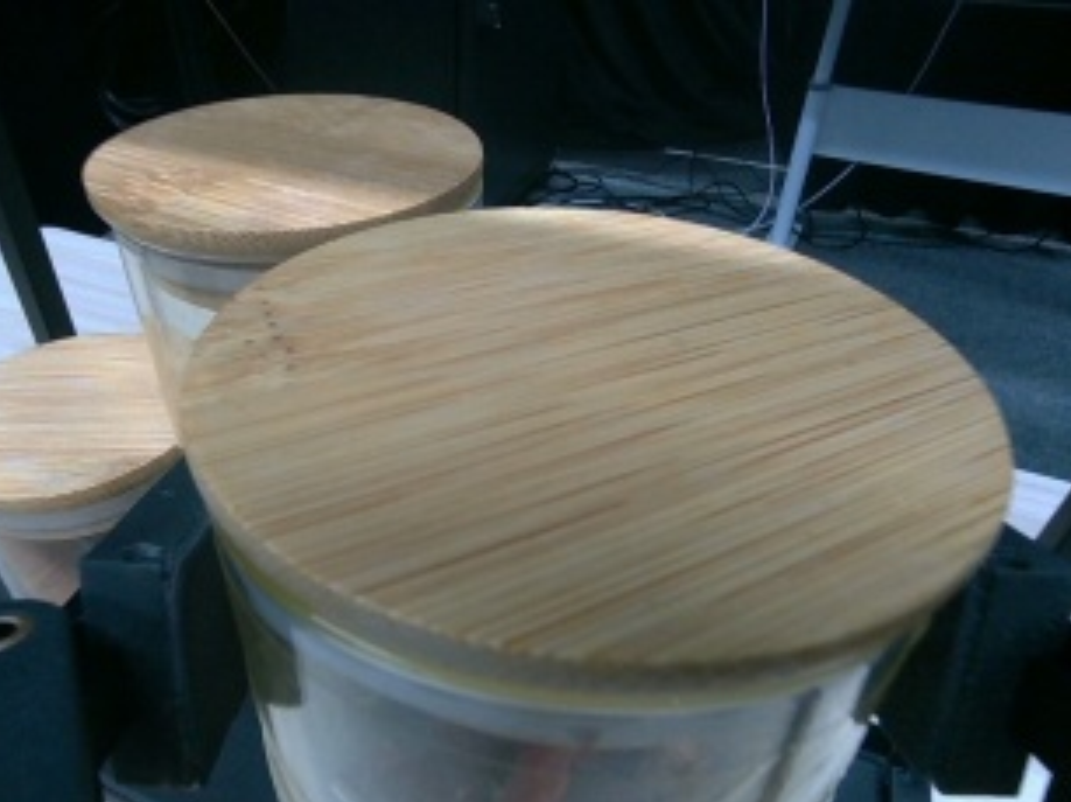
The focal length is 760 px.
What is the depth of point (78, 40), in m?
1.355
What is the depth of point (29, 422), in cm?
17.5
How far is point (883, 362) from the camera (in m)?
0.073
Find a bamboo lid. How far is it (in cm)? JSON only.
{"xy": [43, 439], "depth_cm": 17.0}
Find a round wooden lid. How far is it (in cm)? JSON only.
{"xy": [239, 180], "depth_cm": 11.8}
